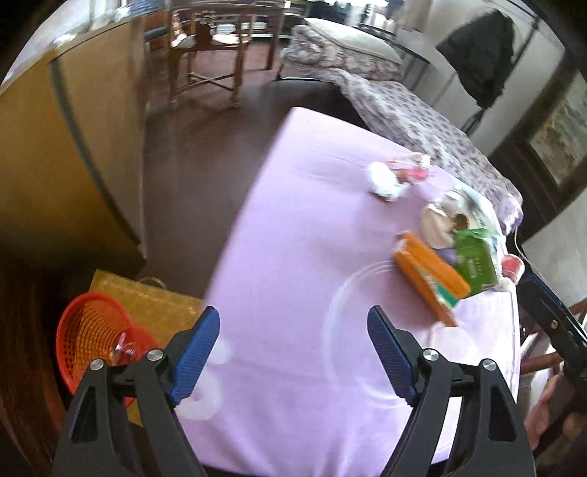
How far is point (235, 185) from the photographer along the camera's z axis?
33.72 inches

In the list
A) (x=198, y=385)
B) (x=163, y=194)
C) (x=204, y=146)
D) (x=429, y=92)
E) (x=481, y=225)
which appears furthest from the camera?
(x=429, y=92)

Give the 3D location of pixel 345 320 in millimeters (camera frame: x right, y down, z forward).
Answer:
(44, 61, 186)

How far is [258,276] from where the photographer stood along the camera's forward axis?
18.9 centimetres

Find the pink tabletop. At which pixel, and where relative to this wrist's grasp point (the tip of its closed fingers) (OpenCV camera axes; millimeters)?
[294,257], offset (0, -28, 74)

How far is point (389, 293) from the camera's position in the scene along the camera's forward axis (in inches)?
8.15

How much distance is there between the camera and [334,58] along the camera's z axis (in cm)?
93.2

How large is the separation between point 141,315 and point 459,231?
618 millimetres

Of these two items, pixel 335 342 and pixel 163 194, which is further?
pixel 163 194

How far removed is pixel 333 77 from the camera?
0.962 metres

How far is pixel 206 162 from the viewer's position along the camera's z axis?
2.915ft

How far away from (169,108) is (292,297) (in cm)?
146.6

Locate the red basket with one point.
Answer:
(92, 338)

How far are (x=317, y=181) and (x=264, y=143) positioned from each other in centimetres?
88.9

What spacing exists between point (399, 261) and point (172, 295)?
476mm

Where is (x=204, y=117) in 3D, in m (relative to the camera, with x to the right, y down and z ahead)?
(-0.502, -0.741, 1.041)

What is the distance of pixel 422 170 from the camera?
0.870 feet

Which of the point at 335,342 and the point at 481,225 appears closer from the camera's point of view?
the point at 335,342

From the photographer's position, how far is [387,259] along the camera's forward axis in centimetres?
22.6
